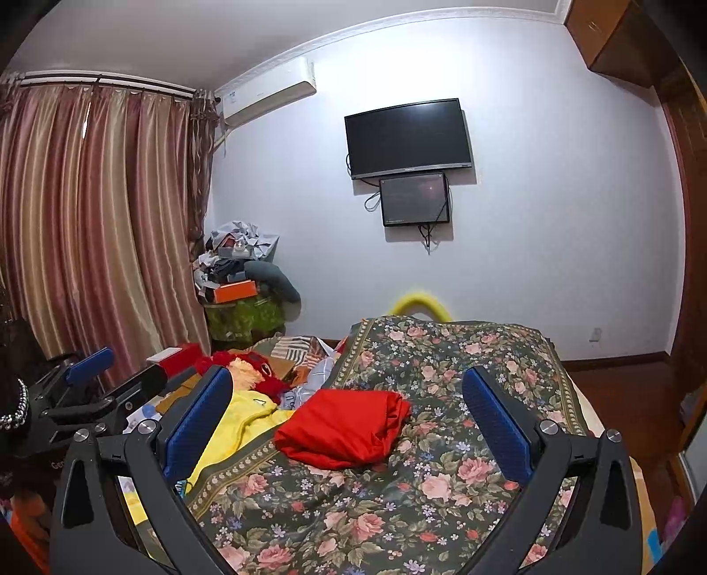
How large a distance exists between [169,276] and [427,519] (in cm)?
192.1

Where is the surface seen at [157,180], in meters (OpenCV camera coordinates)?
(-1.352, -0.805, 1.492)

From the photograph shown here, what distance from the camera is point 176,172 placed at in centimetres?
165.7

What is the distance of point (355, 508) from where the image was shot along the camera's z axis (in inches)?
12.39

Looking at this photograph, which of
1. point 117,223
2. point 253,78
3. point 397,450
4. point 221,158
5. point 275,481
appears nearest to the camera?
point 275,481

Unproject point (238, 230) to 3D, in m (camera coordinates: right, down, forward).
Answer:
(-0.771, -0.444, 1.813)

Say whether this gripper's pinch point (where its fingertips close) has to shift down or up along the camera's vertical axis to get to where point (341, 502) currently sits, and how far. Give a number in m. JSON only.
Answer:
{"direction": "down", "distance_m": 0.311}

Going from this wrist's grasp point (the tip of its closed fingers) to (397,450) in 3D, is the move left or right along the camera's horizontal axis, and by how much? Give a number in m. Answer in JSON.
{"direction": "right", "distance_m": 0.099}

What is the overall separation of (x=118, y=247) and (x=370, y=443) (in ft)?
5.806

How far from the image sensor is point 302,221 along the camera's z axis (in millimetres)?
1817

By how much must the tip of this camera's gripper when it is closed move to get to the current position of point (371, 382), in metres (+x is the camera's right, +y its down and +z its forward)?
(0.073, 0.217, 0.606)

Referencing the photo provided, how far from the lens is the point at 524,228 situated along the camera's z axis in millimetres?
1273

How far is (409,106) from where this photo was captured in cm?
127.8

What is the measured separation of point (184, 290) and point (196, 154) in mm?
1123

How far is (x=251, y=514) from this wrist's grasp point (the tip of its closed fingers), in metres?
0.399

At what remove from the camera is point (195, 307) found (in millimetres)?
1707

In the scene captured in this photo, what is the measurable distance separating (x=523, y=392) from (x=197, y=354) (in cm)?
133.4

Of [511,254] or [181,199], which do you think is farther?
[181,199]

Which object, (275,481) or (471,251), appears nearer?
(275,481)

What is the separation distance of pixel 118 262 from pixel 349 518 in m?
1.791

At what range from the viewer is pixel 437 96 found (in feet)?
4.105

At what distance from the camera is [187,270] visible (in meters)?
1.722

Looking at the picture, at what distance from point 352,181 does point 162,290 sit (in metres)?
1.460

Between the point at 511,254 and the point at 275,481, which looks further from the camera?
the point at 511,254

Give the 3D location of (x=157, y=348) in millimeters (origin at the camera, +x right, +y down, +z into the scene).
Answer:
(-1235, 369, 1441)

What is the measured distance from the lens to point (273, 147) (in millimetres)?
1765

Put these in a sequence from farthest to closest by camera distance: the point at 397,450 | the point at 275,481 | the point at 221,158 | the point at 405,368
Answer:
the point at 221,158
the point at 405,368
the point at 397,450
the point at 275,481
